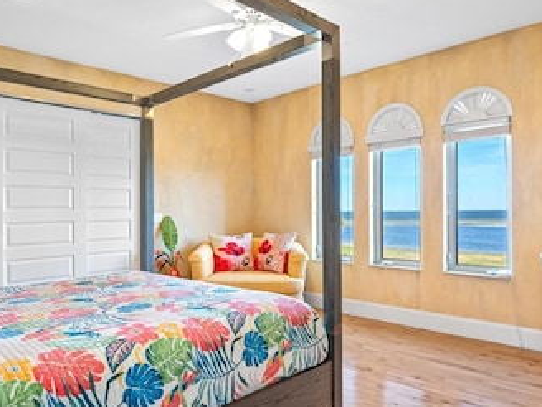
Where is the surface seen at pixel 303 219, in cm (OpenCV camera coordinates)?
(40, 21, 554)

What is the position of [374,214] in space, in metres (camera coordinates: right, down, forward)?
(1.13, 0.13, 4.89)

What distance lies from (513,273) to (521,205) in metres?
0.59

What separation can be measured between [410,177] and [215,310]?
3.22 metres

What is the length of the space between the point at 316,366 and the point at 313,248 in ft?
10.6

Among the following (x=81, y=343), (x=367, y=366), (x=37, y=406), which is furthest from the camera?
(x=367, y=366)

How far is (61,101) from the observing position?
422 cm

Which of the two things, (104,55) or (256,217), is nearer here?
(104,55)

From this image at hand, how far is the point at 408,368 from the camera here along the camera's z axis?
331 centimetres

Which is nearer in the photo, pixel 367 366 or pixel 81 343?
pixel 81 343

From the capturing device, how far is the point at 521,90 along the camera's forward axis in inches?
150

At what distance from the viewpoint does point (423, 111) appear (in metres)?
4.42

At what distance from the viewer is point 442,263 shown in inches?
168

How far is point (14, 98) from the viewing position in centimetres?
391

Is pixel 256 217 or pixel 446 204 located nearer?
pixel 446 204

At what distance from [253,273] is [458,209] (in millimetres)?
2294

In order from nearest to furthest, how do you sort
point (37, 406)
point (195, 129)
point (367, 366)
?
point (37, 406) → point (367, 366) → point (195, 129)

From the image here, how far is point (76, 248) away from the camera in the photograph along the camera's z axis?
170 inches

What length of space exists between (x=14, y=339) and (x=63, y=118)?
318 centimetres

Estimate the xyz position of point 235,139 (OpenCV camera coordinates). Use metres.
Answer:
(-0.49, -0.85, 5.93)

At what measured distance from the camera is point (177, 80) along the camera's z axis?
16.6 ft

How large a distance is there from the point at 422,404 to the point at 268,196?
3645mm

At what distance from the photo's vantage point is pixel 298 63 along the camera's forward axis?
4.59 meters
